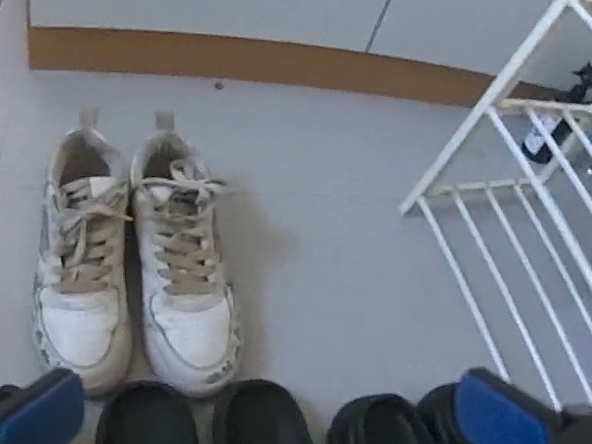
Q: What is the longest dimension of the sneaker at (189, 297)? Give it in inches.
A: 12.0
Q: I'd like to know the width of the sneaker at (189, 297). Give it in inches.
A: 3.3
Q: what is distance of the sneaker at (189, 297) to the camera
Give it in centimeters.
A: 56.5
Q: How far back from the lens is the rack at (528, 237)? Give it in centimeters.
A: 81.6
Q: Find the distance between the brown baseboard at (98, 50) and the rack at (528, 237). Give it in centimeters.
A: 69.3
